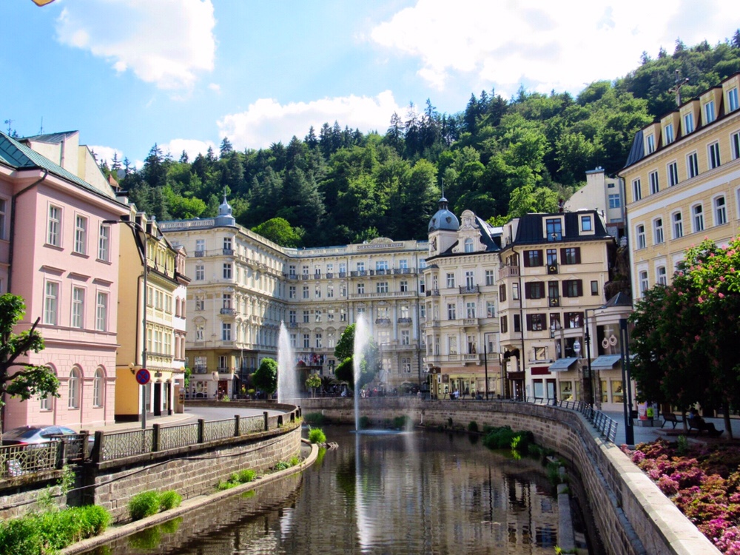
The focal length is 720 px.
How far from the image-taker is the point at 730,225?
3434 centimetres

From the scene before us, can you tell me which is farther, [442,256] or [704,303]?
[442,256]

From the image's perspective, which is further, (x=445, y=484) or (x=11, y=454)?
(x=445, y=484)

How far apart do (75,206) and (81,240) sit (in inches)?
63.0

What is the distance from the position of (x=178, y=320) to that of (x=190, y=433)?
27658mm

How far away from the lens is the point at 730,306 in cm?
2144

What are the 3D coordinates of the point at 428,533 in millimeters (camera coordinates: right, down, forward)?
(1847, 8131, 22891)

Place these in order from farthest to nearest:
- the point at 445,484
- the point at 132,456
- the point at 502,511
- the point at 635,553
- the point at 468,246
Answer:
the point at 468,246 > the point at 445,484 > the point at 502,511 > the point at 132,456 > the point at 635,553

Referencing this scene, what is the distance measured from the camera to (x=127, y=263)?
132 feet

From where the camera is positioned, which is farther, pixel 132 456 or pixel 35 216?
pixel 35 216

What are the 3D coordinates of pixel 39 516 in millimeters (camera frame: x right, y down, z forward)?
(-7718, 5592, 16812)

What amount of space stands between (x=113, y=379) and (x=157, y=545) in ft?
49.6

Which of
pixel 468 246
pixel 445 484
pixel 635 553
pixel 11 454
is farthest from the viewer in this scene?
pixel 468 246

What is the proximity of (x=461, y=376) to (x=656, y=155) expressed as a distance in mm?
35825

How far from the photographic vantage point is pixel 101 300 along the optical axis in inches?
1289

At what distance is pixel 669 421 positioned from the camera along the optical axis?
1414 inches

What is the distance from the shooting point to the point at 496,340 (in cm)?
7056

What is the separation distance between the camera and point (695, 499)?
45.3ft

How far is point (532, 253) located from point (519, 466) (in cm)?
2461

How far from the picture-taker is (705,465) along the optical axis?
55.2 ft

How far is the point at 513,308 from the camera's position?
59.4 m

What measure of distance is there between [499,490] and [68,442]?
18.2 meters

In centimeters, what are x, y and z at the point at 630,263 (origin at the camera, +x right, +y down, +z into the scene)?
(1584, -83, 4372)
